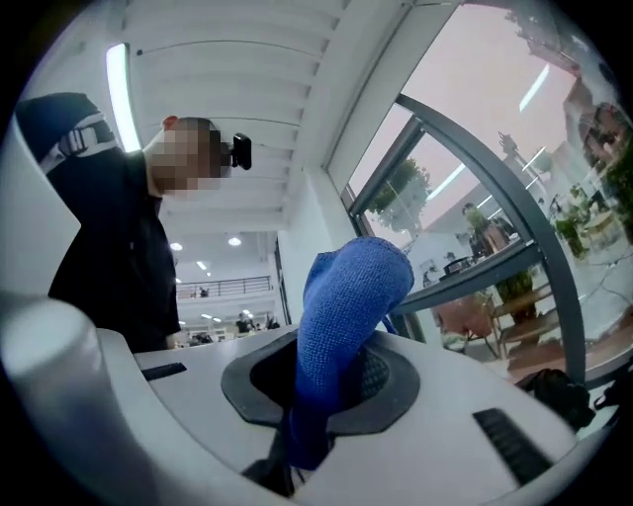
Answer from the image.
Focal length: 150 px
Which one is farther, camera-wise: pixel (408, 326) or pixel (323, 162)?
A: pixel (323, 162) B: pixel (408, 326)
Answer: A: pixel (323, 162)
Measure the straight-line distance from pixel (336, 146) to pixel (360, 289).
A: 2602 millimetres B: 4344 millimetres C: 1559 millimetres
Answer: C: 1559 millimetres
What's the distance to pixel (325, 156) from the camera position?
A: 1372 millimetres B: 9318 millimetres C: 2598 millimetres D: 4920 millimetres
Answer: A: 1372 millimetres
In terms of distance to the camera, which is greater: pixel (364, 174) or pixel (438, 140)?
A: pixel (364, 174) B: pixel (438, 140)
Answer: A: pixel (364, 174)
Pixel (360, 289) is less than 39 millimetres from camera, true?
A: Yes B: No
Answer: B: No
How far does pixel (438, 140) sit from pixel (364, 174)?
A: 556 millimetres B: 256 millimetres
Answer: A: 556 millimetres
